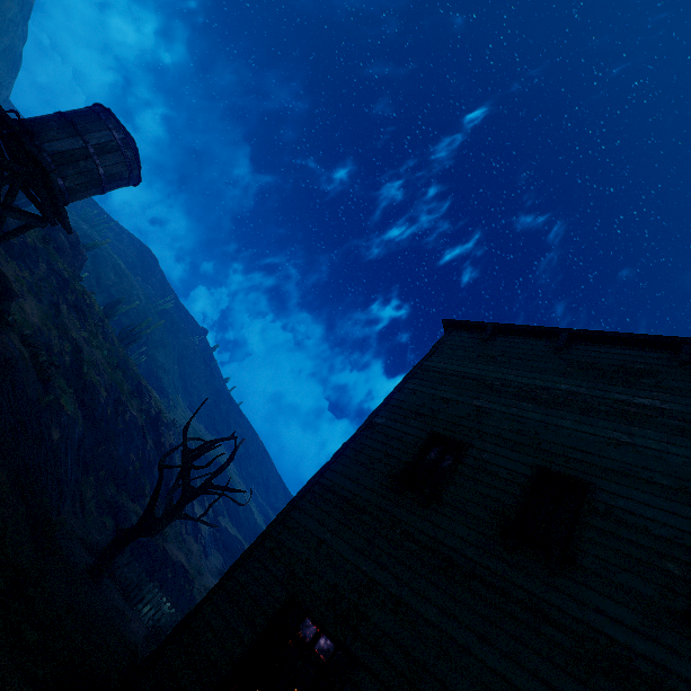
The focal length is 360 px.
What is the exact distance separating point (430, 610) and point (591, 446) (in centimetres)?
373

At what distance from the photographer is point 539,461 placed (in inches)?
244

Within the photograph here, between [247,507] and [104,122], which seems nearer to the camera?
[104,122]

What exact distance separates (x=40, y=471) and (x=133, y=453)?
44.7ft

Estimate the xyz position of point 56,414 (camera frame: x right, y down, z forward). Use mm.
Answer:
(-12128, 2880, 15158)

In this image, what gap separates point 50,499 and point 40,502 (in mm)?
844

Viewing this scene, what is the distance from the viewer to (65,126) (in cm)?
1089

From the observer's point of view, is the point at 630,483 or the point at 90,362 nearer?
the point at 630,483

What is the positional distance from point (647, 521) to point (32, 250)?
3043cm

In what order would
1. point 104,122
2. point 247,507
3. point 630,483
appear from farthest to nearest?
point 247,507 > point 104,122 > point 630,483

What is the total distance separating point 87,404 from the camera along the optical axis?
20.2 meters

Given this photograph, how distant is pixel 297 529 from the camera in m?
6.59

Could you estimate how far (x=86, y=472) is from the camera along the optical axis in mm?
18853

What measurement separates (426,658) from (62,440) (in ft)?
55.0

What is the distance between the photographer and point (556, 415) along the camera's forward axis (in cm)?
687

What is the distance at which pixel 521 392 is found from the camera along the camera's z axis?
765 cm

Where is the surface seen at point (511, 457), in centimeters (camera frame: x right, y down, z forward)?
(294, 197, 642)

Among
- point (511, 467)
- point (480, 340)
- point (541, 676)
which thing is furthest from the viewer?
point (480, 340)

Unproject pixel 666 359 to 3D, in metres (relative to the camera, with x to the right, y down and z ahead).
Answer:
(6.37, 0.26, 7.18)

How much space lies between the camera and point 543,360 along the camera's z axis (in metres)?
8.29

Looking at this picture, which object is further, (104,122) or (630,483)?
(104,122)

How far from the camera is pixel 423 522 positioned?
5930mm

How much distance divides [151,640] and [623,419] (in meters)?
15.1
